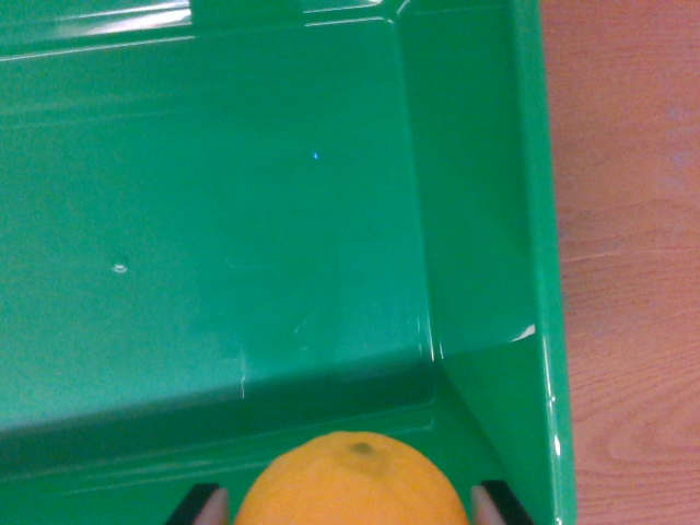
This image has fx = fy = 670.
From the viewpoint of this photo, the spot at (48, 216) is 14.6 inches away.
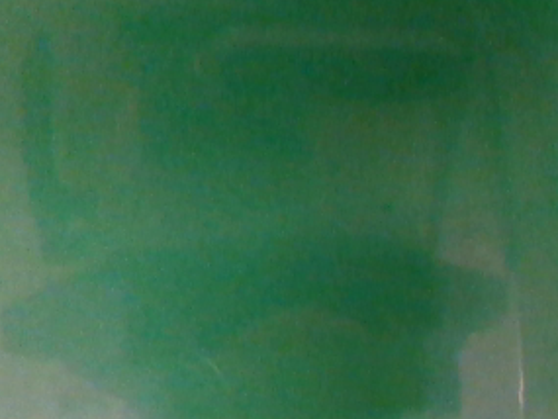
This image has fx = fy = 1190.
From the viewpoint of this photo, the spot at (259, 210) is 8.1 inches away.
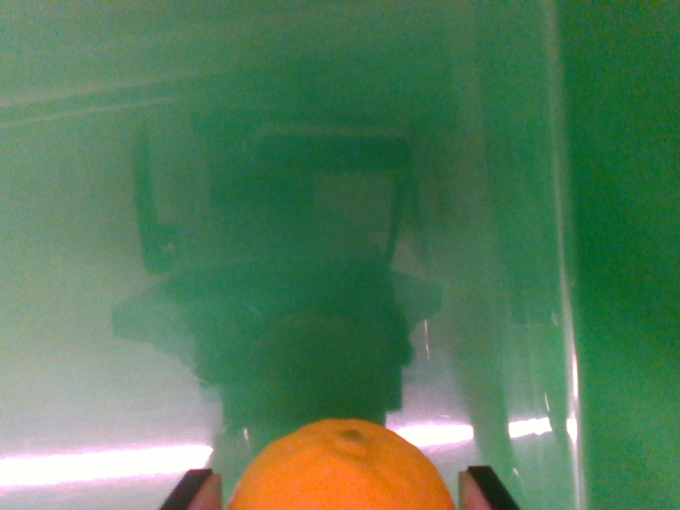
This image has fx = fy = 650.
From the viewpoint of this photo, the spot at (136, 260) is 6.7 inches away.
